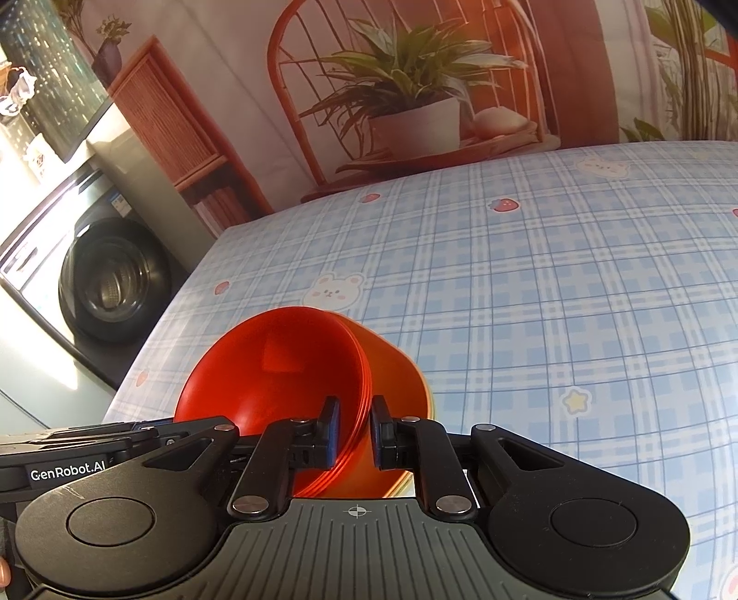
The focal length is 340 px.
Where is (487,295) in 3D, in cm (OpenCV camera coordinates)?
(10.2, -2.0, 24.7)

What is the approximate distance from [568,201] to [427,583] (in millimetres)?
344

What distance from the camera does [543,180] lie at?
1.015 ft

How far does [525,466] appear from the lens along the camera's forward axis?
71 mm

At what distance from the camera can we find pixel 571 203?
268 mm

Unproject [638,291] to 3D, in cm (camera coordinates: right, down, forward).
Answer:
(20.3, -2.2, 18.2)

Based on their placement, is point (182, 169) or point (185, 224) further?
point (185, 224)

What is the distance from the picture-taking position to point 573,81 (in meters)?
0.342

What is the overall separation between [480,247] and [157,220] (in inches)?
54.22

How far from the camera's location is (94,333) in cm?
101.1

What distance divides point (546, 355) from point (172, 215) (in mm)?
1380

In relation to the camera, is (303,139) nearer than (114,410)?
No

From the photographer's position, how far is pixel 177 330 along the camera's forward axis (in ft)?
1.417

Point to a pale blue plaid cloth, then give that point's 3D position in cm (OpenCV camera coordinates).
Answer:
(530, 295), at (13.0, -1.9, 22.9)

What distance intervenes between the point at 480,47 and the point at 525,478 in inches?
20.86

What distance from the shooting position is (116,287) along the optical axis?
1.143m

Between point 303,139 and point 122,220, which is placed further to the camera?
point 122,220

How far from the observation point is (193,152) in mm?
575
